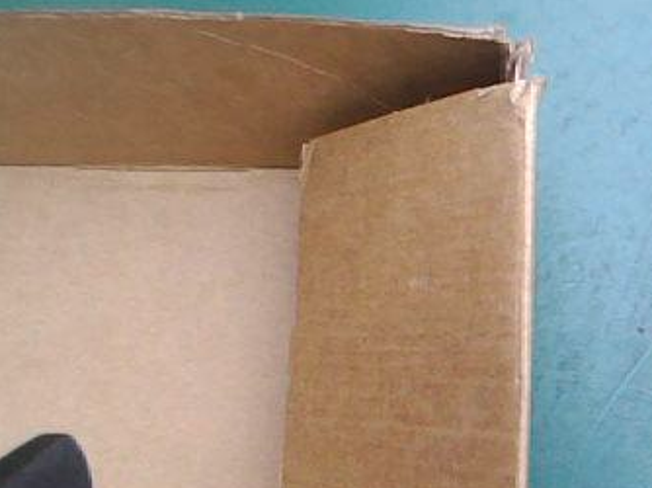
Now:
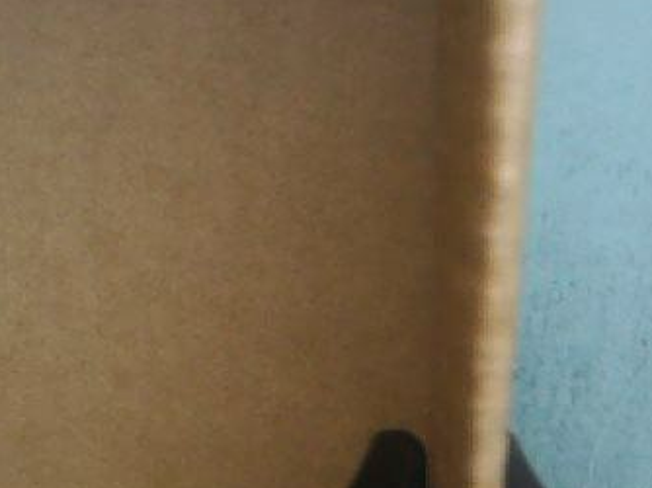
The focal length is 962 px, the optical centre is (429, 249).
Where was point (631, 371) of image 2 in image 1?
[624, 360]
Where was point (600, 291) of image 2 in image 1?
[593, 268]
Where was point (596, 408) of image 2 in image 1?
[582, 402]
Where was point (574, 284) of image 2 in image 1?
[564, 258]
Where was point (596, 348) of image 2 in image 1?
[585, 333]
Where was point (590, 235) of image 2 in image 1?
[585, 201]
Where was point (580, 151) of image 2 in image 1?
[578, 102]
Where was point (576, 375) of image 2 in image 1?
[561, 364]
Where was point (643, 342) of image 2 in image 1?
[639, 327]
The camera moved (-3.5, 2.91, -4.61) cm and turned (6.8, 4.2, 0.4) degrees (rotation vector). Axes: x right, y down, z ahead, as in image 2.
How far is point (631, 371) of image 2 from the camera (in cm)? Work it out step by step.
Match in image 1: (624, 360)
Lens distortion: small
Corrected for the turn = (624, 360) rotated by (-6.8, -4.2, -0.4) degrees = (556, 475)
Shift in y = 475 - 371 = 104 px
Pixels from centre = 475 - 249 = 226 px
Depth = (focal length * move down - pixels from centre * move ahead) / shift = (962 * 2.91 - 226 * (-4.61)) / 104 = (2799.42 - (-1041.86)) / 104 = 3841.28 / 104 = 36.9 cm
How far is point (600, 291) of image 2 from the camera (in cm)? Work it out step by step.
Match in image 1: (593, 268)
Lens distortion: small
Corrected for the turn = (593, 268) rotated by (-6.8, -4.2, -0.4) degrees = (523, 381)
Shift in y = 381 - 291 = 90 px
Pixels from centre = 381 - 249 = 132 px
Depth = (focal length * move down - pixels from centre * move ahead) / shift = (962 * 2.91 - 132 * (-4.61)) / 90 = (2799.42 - (-608.52)) / 90 = 3407.94 / 90 = 37.9 cm
